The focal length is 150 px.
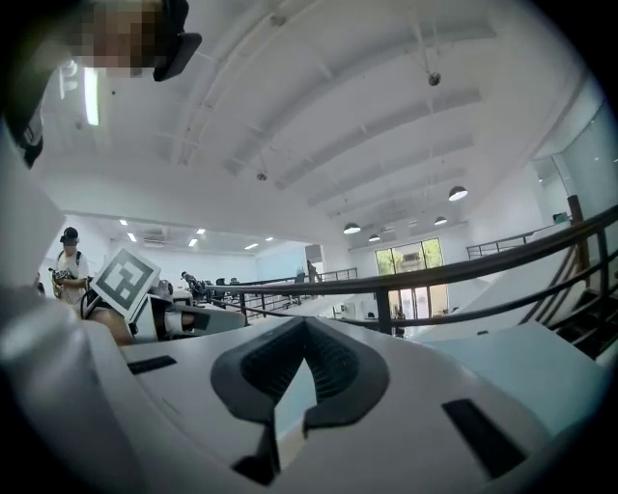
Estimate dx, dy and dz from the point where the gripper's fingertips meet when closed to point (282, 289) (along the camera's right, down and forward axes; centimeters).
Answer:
(-19.1, 29.1, 95.1)

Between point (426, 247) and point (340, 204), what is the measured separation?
4214 mm

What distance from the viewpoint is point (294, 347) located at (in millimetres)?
92

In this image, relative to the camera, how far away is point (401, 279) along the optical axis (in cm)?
58.4

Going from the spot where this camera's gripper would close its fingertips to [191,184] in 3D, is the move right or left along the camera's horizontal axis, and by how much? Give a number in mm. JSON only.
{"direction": "left", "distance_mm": 2802}

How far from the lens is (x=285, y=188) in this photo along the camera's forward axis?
474.7cm

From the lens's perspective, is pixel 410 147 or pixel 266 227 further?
pixel 266 227

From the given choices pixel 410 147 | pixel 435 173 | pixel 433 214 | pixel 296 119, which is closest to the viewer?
pixel 296 119

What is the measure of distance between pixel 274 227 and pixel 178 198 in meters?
2.852

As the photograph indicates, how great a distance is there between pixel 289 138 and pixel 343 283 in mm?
3351

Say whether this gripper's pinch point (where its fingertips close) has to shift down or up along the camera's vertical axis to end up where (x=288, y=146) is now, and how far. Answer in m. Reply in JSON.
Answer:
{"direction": "up", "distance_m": 2.372}

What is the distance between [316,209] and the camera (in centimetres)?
600.4

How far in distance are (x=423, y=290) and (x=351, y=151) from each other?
6.739 m

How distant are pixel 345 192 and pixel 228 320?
17.011ft

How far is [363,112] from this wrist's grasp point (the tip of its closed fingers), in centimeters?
359.2

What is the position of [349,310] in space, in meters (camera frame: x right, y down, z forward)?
(2.067, 3.391, 6.961)

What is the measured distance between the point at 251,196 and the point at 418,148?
480.0 centimetres

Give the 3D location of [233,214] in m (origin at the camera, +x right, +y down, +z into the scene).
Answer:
(-2.056, -0.806, 3.670)

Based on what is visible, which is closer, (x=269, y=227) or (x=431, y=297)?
(x=269, y=227)

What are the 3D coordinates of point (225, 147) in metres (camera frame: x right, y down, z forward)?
(-1.858, -2.172, 2.639)

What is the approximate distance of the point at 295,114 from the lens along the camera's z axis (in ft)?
6.963

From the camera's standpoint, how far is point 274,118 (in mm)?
2235

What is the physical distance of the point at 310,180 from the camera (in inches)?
175.04

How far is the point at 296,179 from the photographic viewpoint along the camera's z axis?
412.7cm

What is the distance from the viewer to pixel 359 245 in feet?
22.205

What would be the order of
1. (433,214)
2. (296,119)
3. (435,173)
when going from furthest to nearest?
(433,214) → (435,173) → (296,119)

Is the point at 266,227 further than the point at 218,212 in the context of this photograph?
Yes
